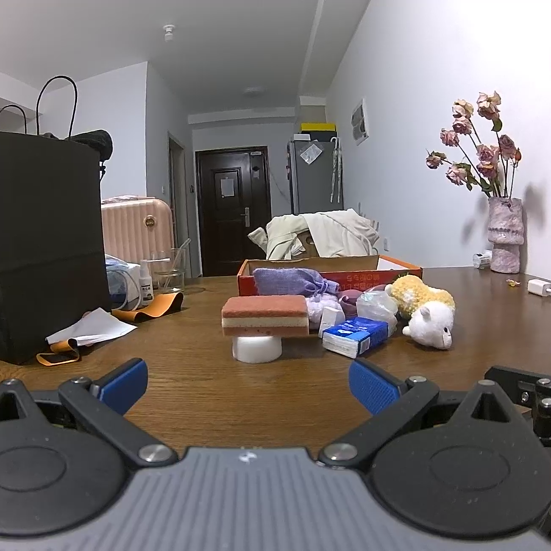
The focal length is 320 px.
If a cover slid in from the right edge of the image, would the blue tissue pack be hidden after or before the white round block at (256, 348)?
before
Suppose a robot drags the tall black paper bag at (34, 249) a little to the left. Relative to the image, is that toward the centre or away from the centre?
away from the centre
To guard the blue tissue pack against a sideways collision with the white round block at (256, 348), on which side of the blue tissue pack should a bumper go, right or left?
left
